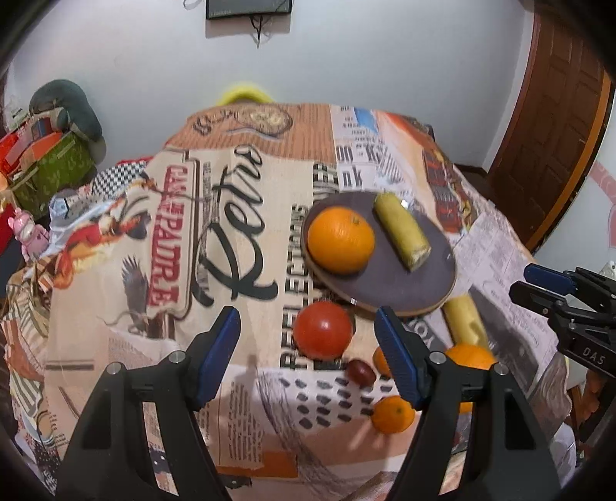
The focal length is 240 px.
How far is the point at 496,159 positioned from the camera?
154.1 cm

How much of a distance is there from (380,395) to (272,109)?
0.574m

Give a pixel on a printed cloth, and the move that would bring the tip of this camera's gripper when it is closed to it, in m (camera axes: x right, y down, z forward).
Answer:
[127, 246], offset (-0.207, -0.037, 0.083)

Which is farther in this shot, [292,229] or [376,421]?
[292,229]

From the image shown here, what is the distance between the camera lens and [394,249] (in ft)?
0.906

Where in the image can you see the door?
(554, 116)

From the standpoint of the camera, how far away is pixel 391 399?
15.0 centimetres

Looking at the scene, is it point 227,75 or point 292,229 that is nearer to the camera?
point 292,229

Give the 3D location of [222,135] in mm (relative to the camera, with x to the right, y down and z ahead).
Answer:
(-163, -214, 392)

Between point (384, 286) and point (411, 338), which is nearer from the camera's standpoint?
point (411, 338)

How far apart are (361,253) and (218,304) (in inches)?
5.69

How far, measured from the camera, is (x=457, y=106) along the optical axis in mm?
1239

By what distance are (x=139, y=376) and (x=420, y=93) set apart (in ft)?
5.582

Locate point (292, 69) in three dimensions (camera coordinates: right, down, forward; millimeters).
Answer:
(-83, -923, 965)

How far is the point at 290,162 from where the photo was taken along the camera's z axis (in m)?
0.387

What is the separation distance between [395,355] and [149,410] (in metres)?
0.195

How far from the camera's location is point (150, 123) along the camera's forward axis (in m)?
0.953

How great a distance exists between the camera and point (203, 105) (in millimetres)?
993

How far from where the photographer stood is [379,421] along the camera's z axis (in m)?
0.141
